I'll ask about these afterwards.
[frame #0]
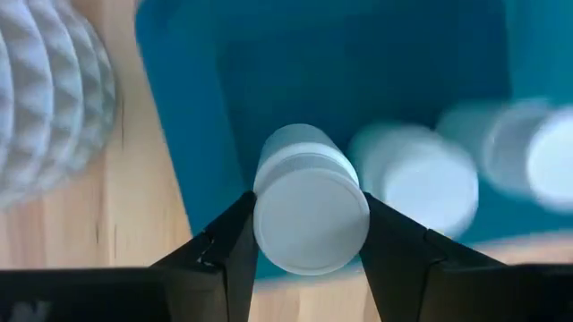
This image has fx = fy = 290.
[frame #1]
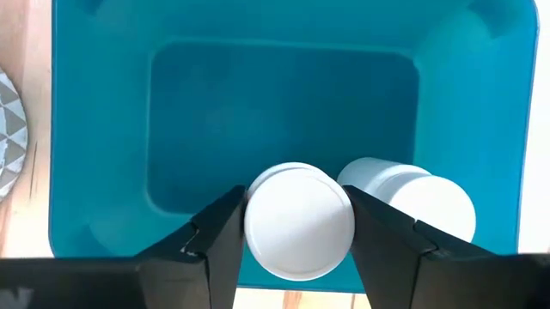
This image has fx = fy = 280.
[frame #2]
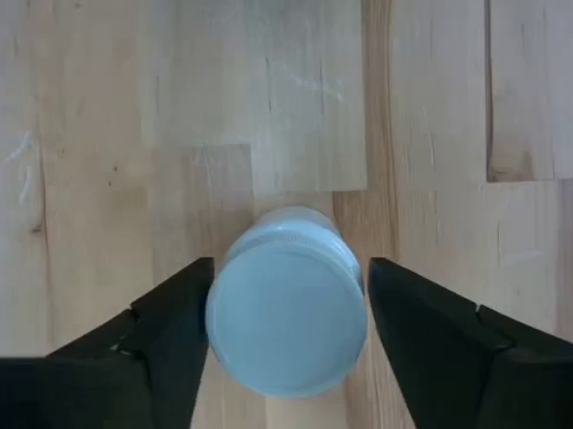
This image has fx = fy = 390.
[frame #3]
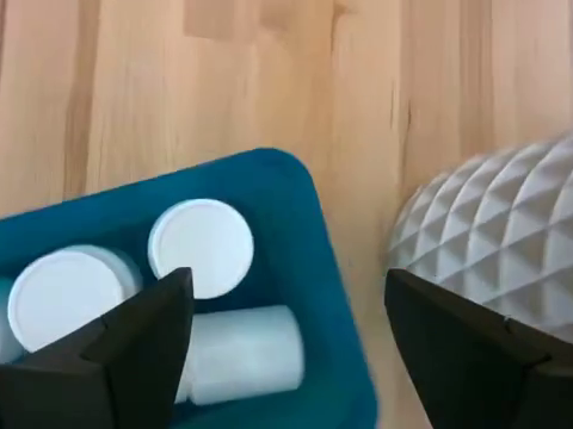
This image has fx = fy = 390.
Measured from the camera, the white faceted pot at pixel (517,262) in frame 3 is 0.144 m away.
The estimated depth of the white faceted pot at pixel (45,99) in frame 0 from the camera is 0.122 m.
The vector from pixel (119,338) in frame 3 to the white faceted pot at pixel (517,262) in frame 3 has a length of 0.137 m.
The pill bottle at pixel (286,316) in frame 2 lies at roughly 0.083 m from the camera.
